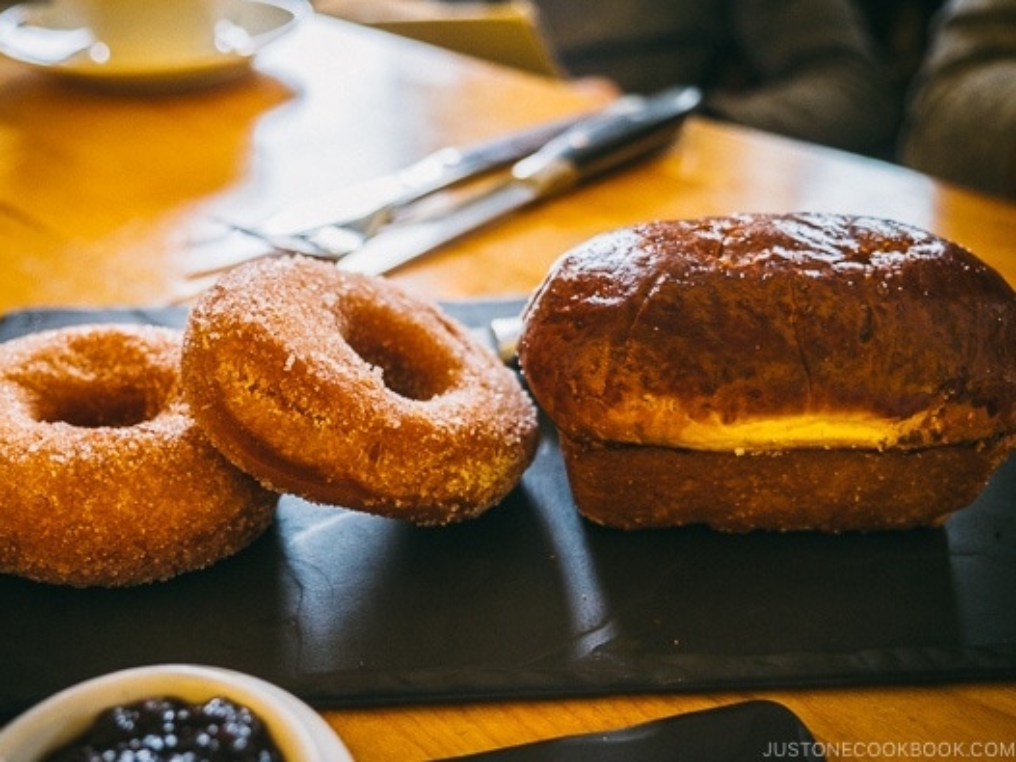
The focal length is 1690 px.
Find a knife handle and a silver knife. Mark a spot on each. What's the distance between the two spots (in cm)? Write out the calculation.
Knife handle: at (608, 139), depth ≈ 56.1 cm
Silver knife: at (538, 176), depth ≈ 54.7 cm
Difference across the image ≈ 2.8 cm
Depth difference = 56.1 - 54.7 = 1.4 cm
Total distance = √(difference across the image² + depth difference²) = √(2.8² + 1.4²) = 3.1 cm
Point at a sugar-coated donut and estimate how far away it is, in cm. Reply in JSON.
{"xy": [74, 463], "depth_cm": 36.7}
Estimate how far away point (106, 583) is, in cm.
36.8
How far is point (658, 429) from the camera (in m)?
0.375
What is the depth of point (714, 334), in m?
0.372
